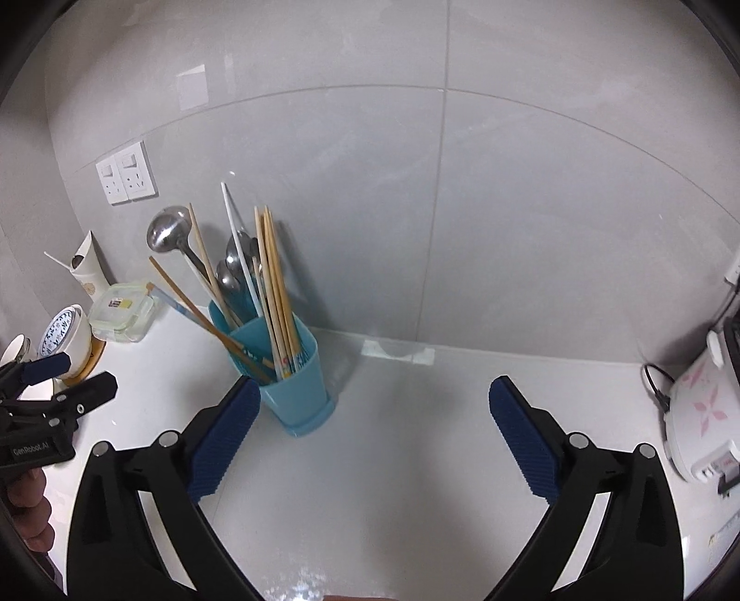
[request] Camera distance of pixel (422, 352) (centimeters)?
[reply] Approximately 41.0 centimeters.
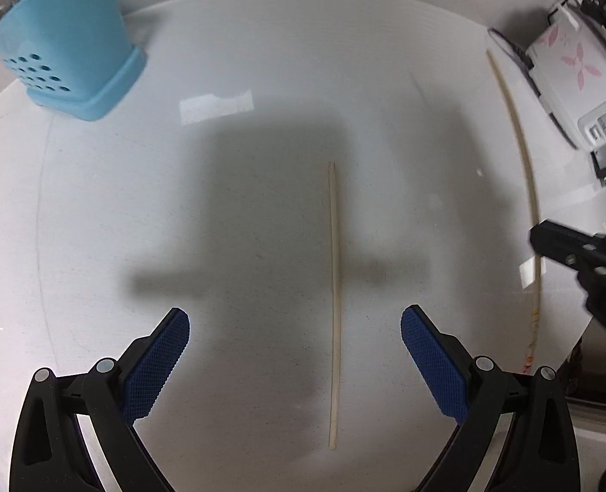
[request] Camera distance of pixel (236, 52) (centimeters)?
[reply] Approximately 17.3 centimeters.
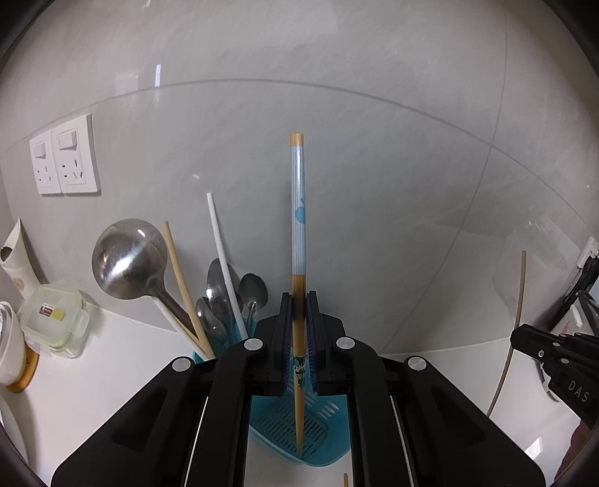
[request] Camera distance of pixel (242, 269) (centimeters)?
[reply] Approximately 22.8 centimeters.
